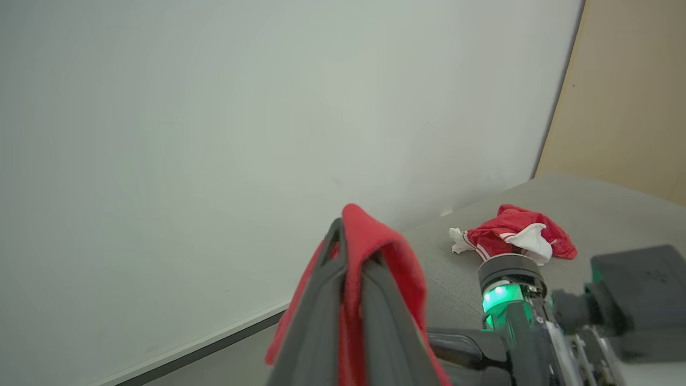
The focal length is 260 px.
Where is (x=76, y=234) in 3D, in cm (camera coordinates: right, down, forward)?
(-50.4, 5.4, 47.0)

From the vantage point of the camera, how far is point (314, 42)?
1.940 ft

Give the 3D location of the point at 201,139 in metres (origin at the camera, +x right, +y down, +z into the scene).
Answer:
(-0.295, -0.137, 0.535)

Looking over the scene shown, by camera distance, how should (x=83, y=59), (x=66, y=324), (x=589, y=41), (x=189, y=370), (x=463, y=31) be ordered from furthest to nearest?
(x=589, y=41) → (x=463, y=31) → (x=189, y=370) → (x=66, y=324) → (x=83, y=59)

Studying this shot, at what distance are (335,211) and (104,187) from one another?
20.74 inches

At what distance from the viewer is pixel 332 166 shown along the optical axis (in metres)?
0.724

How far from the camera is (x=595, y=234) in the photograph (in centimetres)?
64.0

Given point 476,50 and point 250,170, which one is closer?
point 250,170

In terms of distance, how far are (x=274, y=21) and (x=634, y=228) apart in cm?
102.5

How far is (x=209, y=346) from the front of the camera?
27.84 inches

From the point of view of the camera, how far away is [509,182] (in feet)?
4.317

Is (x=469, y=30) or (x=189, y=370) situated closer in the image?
(x=189, y=370)

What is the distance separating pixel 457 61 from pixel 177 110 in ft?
2.708

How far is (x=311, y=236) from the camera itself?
30.21 inches

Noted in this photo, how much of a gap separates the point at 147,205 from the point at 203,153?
0.153 metres

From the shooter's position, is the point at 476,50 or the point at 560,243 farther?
the point at 476,50

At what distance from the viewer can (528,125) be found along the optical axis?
1227mm

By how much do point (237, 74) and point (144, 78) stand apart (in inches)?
6.44

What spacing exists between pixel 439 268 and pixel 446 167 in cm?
52.6

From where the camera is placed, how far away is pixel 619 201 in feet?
2.556

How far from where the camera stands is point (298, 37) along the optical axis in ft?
1.868

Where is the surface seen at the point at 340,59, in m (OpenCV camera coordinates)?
(-0.008, -0.358, 0.637)

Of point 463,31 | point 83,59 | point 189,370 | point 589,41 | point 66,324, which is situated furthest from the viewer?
point 589,41
